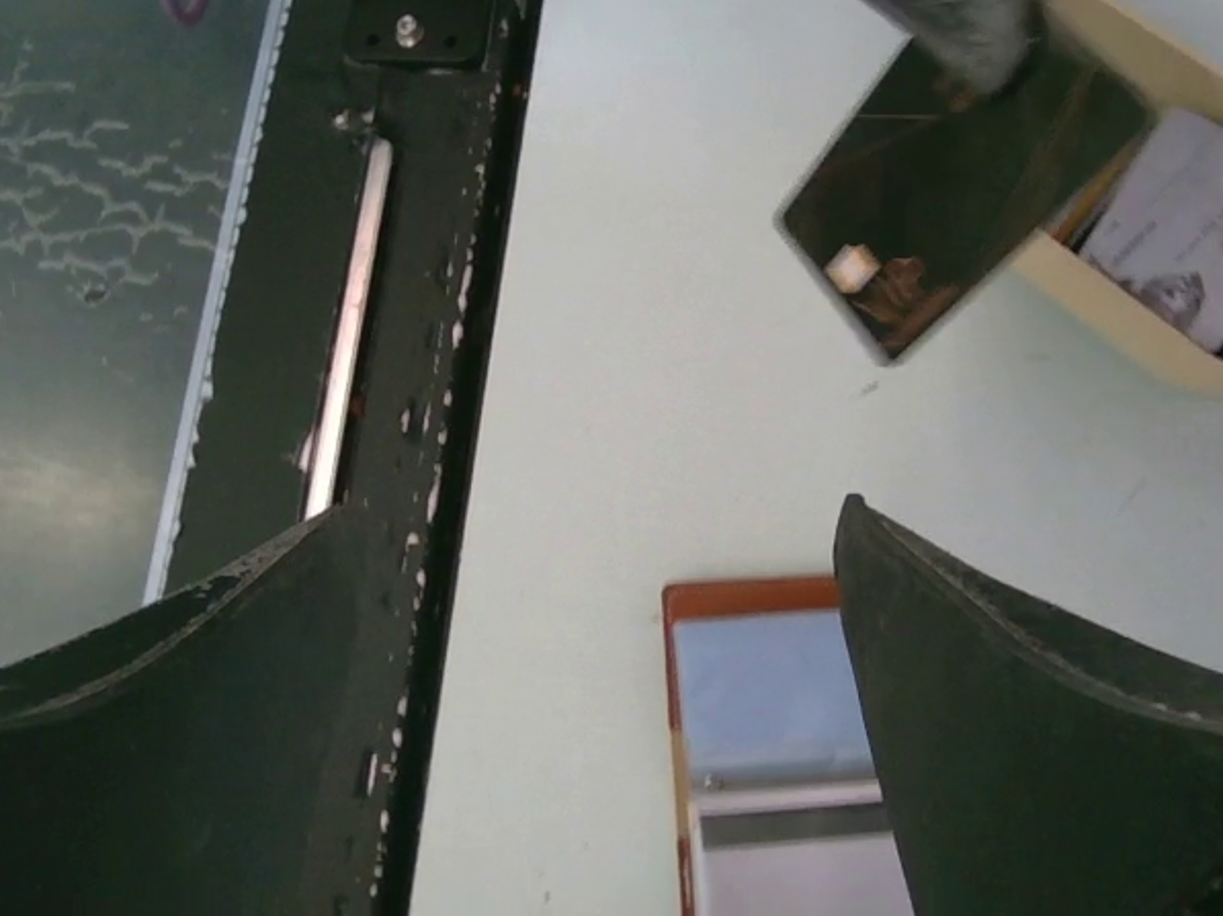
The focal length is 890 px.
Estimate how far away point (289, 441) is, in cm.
40.1
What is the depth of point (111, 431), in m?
0.414
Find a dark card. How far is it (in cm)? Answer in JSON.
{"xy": [953, 167], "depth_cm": 20.6}
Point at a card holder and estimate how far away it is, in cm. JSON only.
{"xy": [1176, 80], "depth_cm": 35.9}
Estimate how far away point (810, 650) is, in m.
0.342
